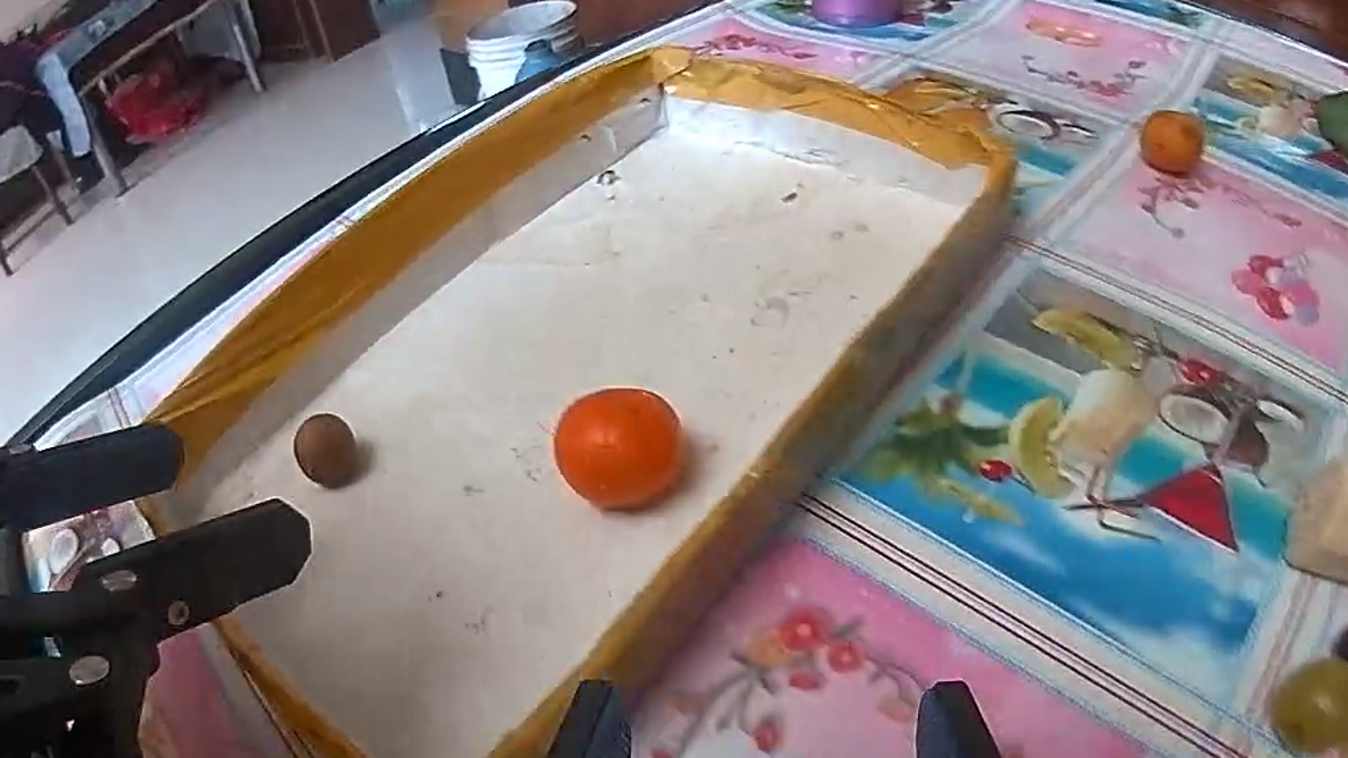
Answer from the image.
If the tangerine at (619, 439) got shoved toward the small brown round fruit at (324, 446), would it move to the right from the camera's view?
no

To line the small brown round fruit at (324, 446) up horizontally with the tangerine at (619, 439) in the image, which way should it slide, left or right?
right

